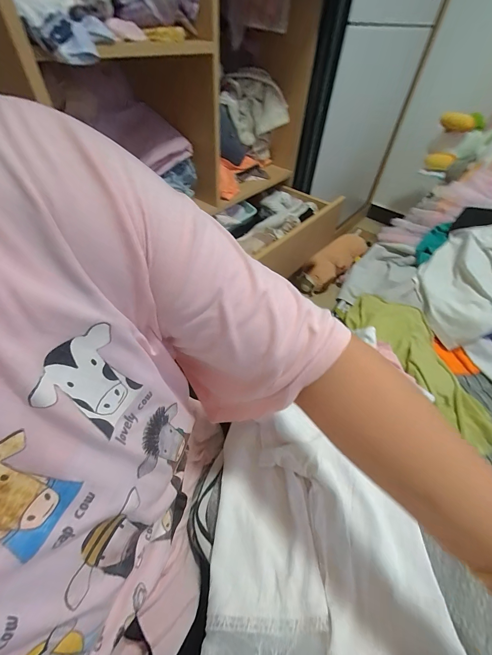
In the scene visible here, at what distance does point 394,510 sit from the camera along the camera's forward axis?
0.360 meters

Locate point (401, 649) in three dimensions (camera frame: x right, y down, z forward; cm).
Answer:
(14.6, 30.3, 26.6)

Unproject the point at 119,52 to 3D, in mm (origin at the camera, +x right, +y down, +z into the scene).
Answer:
(-225, -492, 505)

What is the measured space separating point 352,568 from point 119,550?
259 mm

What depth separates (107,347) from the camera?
183 mm

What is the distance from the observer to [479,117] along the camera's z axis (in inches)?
44.72

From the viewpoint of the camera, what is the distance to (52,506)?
171 millimetres

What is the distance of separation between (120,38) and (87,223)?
1.943 ft

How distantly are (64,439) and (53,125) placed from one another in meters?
0.184

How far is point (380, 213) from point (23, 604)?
90.99 inches

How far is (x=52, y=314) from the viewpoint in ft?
0.517

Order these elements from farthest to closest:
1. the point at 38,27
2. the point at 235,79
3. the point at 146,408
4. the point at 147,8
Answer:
the point at 235,79 > the point at 147,8 > the point at 38,27 > the point at 146,408

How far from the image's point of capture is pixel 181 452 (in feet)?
0.863

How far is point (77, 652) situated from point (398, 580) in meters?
0.315

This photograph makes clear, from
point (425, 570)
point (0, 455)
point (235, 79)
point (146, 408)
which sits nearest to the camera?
point (0, 455)

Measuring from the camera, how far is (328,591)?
300mm

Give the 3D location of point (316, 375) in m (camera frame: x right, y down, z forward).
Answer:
(0.064, 0.043, 0.256)

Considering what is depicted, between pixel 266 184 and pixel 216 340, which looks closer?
pixel 216 340

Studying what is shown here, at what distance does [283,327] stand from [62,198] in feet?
0.556

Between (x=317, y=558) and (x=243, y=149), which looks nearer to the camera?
(x=317, y=558)

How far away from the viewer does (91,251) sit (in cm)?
16.6

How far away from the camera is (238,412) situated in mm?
310

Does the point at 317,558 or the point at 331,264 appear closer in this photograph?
the point at 317,558
